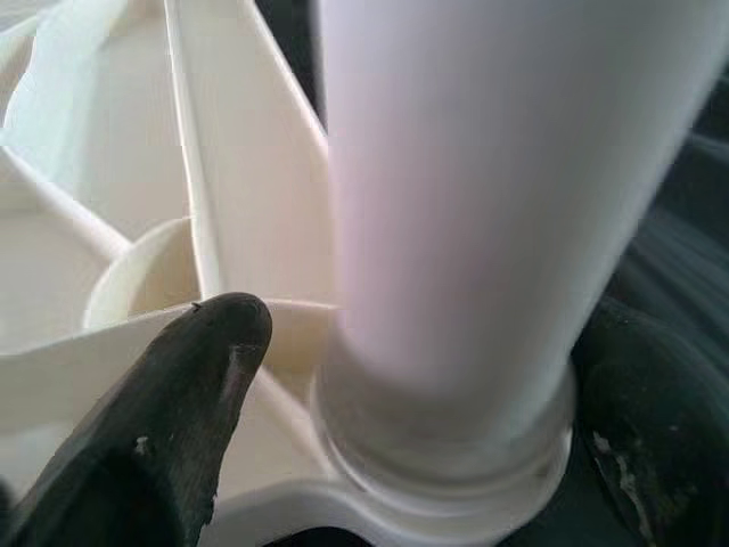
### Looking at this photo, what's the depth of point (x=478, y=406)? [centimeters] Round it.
7 centimeters.

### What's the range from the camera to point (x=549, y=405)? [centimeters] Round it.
Point (x=549, y=405) sits about 7 centimeters away.

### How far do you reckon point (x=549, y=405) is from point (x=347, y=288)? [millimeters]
About 38 millimeters.

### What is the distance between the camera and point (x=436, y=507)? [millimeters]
About 77 millimeters.

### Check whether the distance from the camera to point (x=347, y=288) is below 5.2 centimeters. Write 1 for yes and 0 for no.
0

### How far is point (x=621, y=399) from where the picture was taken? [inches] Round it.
Roughly 3 inches from the viewpoint.

